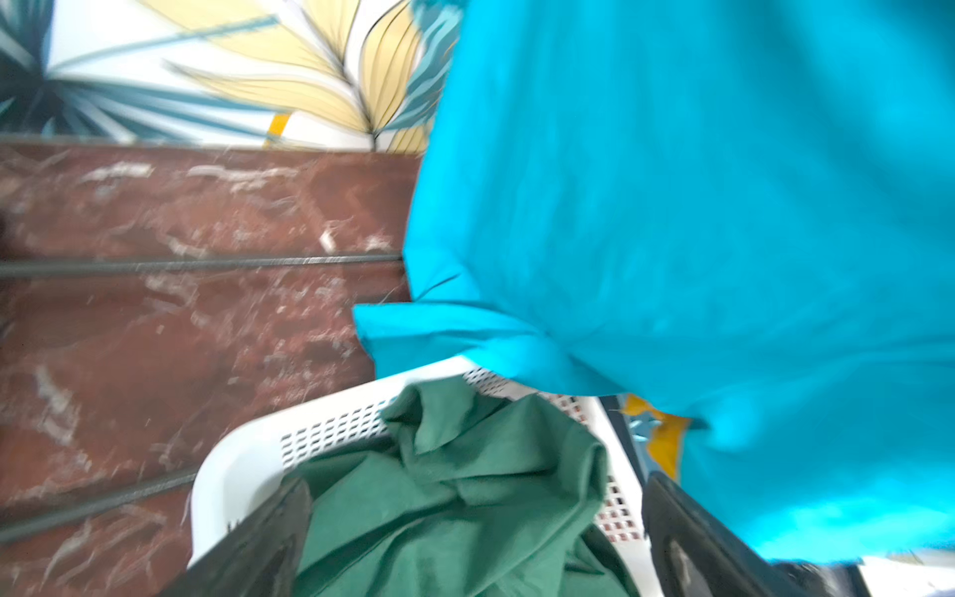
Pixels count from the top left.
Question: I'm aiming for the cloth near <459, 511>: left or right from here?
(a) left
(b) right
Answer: a

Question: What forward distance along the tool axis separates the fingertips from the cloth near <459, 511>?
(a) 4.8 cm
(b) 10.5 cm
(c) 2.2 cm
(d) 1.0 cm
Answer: b

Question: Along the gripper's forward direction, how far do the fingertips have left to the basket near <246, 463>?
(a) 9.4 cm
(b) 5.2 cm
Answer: a

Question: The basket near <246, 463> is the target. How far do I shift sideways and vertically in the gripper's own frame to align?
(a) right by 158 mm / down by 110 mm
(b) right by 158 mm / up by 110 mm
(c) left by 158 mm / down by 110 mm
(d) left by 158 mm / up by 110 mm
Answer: c

